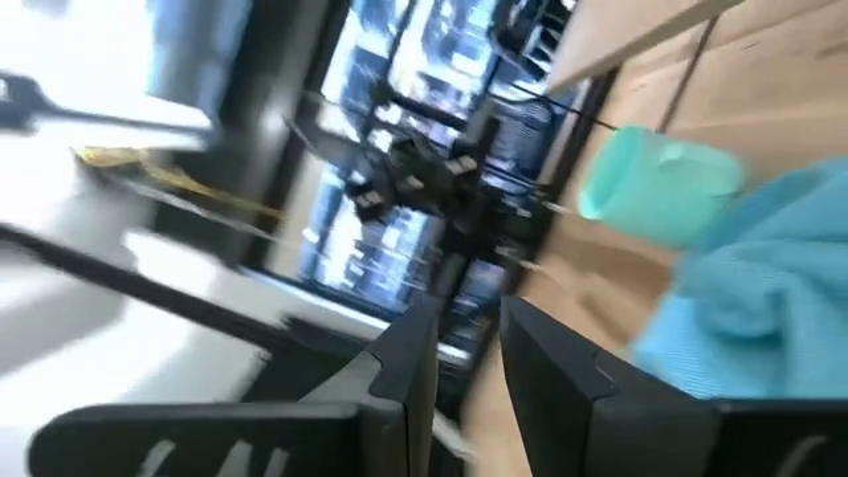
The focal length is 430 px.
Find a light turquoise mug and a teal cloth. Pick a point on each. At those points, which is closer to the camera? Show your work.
Light turquoise mug: pixel (664, 183), depth ≈ 31.6 cm
Teal cloth: pixel (743, 338), depth ≈ 23.3 cm
Compare the depths: 23.3 < 31.6
Answer: teal cloth
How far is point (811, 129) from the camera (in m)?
0.290
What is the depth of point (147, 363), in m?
3.342
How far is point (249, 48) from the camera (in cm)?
358.1
